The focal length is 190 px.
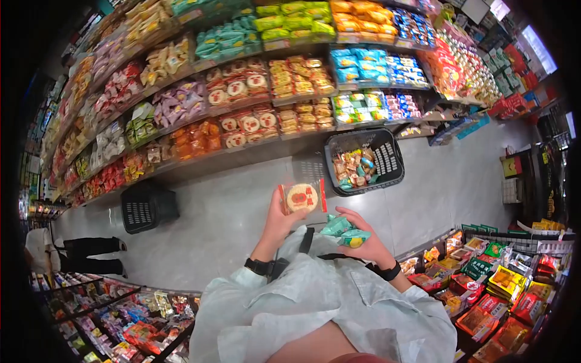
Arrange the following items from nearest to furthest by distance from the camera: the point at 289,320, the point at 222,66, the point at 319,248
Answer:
the point at 289,320 < the point at 319,248 < the point at 222,66

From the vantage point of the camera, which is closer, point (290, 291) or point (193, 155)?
point (290, 291)

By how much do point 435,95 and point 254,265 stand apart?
124.6 cm

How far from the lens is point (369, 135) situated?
1224mm

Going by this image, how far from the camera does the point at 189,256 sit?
4.986 feet

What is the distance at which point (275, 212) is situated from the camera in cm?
43.7

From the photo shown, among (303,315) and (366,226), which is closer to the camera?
(303,315)

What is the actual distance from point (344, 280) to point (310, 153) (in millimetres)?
1291

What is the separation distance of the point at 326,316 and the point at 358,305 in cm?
7.5

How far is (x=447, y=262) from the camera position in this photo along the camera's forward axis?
102.6 centimetres

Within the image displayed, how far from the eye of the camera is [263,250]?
0.416 meters

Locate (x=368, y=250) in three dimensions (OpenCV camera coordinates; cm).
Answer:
(16.9, 15.2, 40.0)

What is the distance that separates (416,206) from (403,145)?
0.571 m

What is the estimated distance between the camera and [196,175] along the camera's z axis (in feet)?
4.872

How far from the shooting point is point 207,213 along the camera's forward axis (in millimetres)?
1535

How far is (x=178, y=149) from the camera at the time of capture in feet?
2.813

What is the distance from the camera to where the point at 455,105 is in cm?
89.8

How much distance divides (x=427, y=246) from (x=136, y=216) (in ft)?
8.918

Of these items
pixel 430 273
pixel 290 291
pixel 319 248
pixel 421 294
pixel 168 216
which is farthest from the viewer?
pixel 168 216

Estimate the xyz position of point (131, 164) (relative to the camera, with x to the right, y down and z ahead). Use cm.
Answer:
(-115.9, -15.2, 91.4)

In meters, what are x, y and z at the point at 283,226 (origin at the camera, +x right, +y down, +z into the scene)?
(-0.031, 0.094, 0.423)

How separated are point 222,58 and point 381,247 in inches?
33.80
